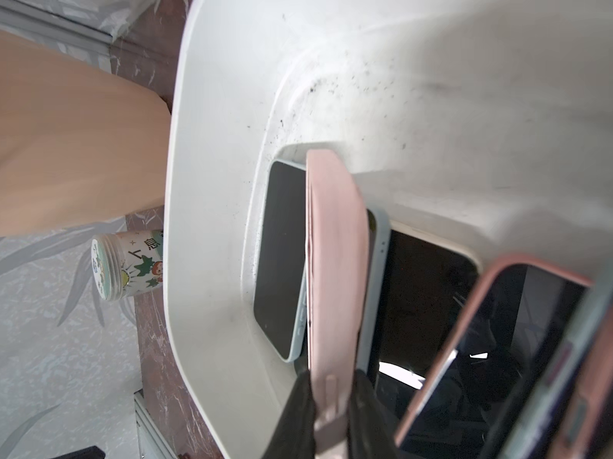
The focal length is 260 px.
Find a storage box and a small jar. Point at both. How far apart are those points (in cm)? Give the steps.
Storage box: at (217, 200), depth ≈ 21.8 cm
Small jar: at (129, 267), depth ≈ 32.7 cm
Difference in the image plane ≈ 17.2 cm
Depth difference = 32.7 − 21.8 = 10.9 cm
Total distance = √(difference in the image plane² + depth difference²) = √(17.2² + 10.9²) = 20.4 cm
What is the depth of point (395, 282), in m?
0.156
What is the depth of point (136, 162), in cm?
30.1
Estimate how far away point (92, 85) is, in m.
0.271
